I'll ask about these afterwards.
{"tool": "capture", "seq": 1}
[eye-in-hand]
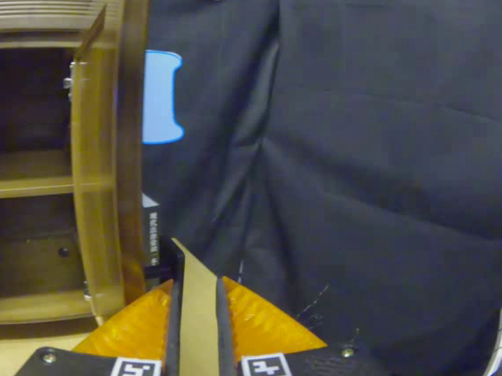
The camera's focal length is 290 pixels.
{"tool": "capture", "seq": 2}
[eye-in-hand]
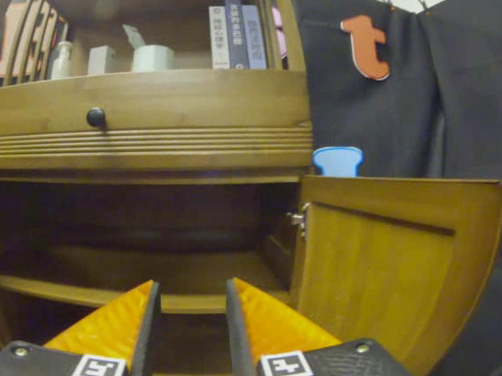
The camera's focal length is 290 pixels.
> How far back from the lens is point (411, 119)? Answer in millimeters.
About 914 mm.
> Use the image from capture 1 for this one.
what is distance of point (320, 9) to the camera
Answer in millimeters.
About 823 mm.
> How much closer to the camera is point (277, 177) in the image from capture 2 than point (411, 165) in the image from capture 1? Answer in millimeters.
305 mm.
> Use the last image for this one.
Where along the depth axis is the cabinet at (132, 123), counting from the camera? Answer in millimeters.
About 355 mm.
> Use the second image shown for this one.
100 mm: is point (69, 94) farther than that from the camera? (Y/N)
Y.
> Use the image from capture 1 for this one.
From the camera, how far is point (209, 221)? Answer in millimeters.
About 974 mm.
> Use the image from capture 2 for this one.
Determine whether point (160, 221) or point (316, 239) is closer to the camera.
Point (316, 239).
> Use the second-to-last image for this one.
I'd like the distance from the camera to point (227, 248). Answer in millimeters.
About 1039 mm.
